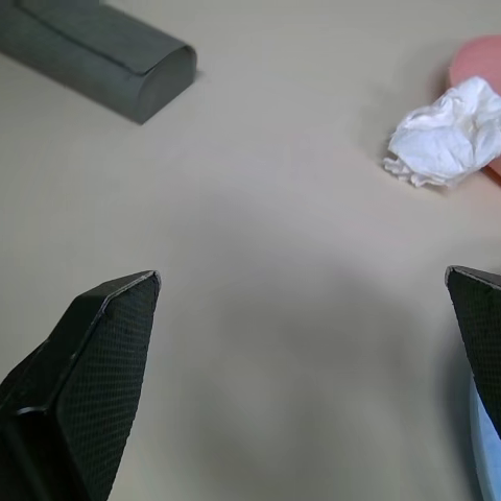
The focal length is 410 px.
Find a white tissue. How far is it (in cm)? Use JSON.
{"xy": [450, 138], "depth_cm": 23.1}
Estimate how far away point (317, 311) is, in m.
0.188
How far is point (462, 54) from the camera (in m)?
0.326
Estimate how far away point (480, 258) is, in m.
0.224
